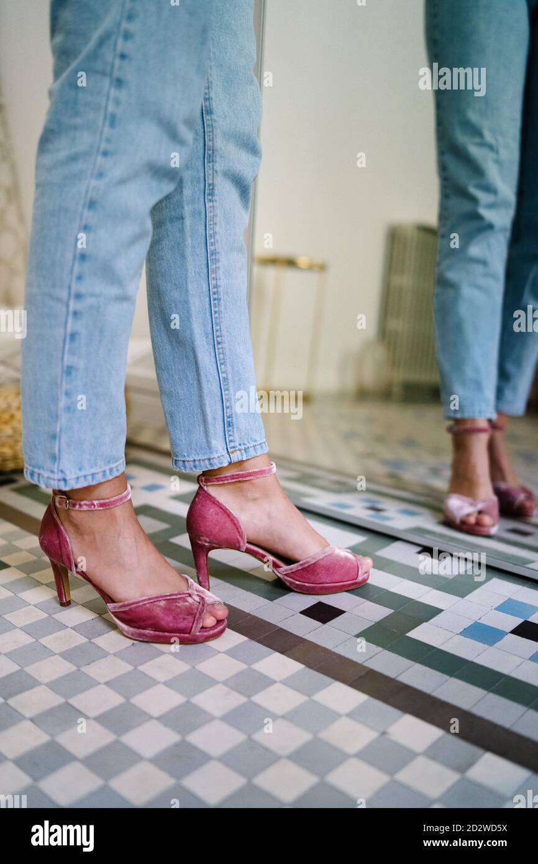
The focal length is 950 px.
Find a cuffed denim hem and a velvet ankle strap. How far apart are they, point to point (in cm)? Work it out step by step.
Cuffed denim hem: at (72, 480), depth ≈ 95.2 cm
Velvet ankle strap: at (91, 505), depth ≈ 99.7 cm
Offset in the image plane ≈ 2.9 cm
Depth offset = 99.7 − 95.2 = 4.5 cm
Distance = √(offset in the image plane² + depth offset²) = √(2.9² + 4.5²) = 5.4 cm
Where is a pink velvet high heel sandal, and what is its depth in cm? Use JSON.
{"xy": [128, 611], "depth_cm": 101.5}
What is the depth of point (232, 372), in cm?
110.6
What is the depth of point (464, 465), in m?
1.486
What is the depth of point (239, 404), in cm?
110.8
